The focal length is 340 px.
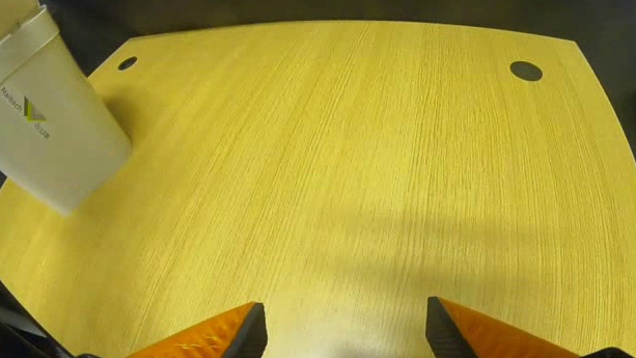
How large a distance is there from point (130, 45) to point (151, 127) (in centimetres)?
44.2

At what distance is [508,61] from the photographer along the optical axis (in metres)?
0.44

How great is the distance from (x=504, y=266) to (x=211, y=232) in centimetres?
30.9

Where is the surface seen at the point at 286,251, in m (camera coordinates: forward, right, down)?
(0.329, -0.032, 0.083)

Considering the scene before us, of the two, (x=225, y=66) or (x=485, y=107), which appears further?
(x=225, y=66)

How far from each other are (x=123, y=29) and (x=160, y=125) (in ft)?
1.42

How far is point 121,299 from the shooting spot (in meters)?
0.32

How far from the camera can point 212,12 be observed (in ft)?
1.96

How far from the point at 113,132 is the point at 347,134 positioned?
33.5 cm

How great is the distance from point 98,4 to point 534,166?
931mm

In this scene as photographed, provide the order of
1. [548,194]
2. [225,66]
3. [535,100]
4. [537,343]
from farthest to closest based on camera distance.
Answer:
1. [225,66]
2. [535,100]
3. [548,194]
4. [537,343]

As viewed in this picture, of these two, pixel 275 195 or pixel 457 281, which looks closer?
pixel 457 281

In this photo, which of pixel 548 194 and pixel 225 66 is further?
pixel 225 66

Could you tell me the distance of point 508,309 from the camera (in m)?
0.25

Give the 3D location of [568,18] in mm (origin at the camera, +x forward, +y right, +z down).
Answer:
(393, 433, -315)

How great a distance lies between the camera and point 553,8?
0.39 m

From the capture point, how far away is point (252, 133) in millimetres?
432

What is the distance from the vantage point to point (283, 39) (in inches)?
22.05

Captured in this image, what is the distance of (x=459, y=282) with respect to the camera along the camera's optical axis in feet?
0.91

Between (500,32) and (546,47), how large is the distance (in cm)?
9.2

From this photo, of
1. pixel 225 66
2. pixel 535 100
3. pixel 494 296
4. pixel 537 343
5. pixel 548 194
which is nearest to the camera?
pixel 537 343

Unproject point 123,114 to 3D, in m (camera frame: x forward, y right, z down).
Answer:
(0.522, -0.356, -0.125)

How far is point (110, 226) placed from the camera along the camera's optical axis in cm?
38.3
